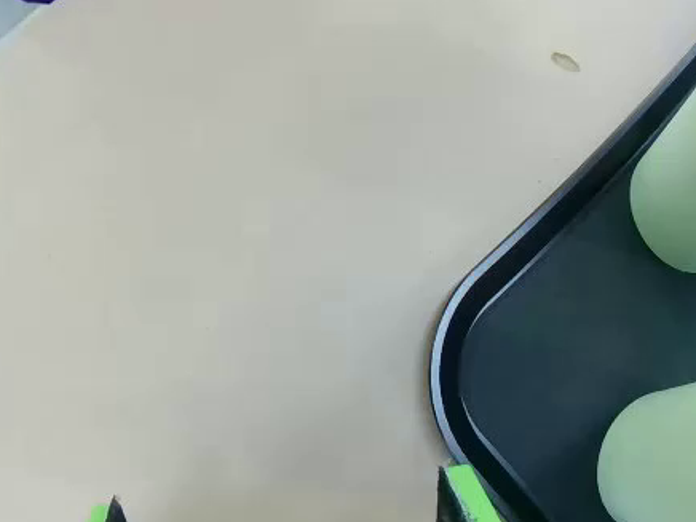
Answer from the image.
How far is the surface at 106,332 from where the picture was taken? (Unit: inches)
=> 9.6 inches
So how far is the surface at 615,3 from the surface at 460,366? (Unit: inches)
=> 8.6 inches
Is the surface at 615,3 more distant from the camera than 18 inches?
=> No
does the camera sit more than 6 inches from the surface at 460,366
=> Yes
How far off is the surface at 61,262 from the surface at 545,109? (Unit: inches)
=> 9.6 inches
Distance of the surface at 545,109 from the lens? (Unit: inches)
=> 10.4 inches
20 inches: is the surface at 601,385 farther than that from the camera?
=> No
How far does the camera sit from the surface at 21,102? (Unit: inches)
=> 10.7 inches
